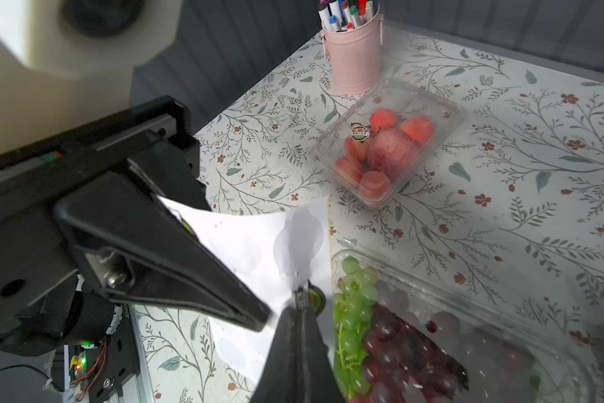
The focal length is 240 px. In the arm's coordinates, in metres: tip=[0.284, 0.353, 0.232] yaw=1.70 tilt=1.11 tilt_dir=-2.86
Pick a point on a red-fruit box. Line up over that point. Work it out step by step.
Red-fruit box: pixel (380, 142)
Spot straight below the gripper: (302, 322)
Error right in the picture ≈ 0.064 m
Error up in the picture ≈ 0.204 m
Picture right, in the arm's axes = (cos(yaw), sin(yaw)) = (cos(1.70), sin(1.70)) = (-0.129, 0.992)
Picture up, in the arm's axes = (-sin(yaw), cos(yaw)) = (-0.992, -0.129)
Move = error right × picture right + error up × picture up = 0.064 × (-0.129, 0.992) + 0.204 × (-0.992, -0.129) = (-0.211, 0.037) m
New position = tip + move = (0.284, 0.353) + (-0.211, 0.037) = (0.073, 0.390) m
Length of the move = √((-0.211)² + 0.037²) = 0.214 m
Lined up before moving (within 0.02 m)? 0.214 ≥ 0.02, so no
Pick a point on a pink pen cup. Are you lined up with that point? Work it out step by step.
Pink pen cup: pixel (350, 47)
Spot straight below the gripper: (302, 322)
Error right in the picture ≈ 0.048 m
Error up in the picture ≈ 0.389 m
Picture right, in the arm's axes = (cos(yaw), sin(yaw)) = (cos(1.70), sin(1.70)) = (-0.129, 0.992)
Picture up, in the arm's axes = (-sin(yaw), cos(yaw)) = (-0.992, -0.129)
Move = error right × picture right + error up × picture up = 0.048 × (-0.129, 0.992) + 0.389 × (-0.992, -0.129) = (-0.392, -0.003) m
New position = tip + move = (0.284, 0.353) + (-0.392, -0.003) = (-0.108, 0.350) m
Length of the move = √((-0.392)² + (-0.003)²) = 0.392 m
Lined up (within 0.02 m)? 0.392 ≥ 0.02, so no
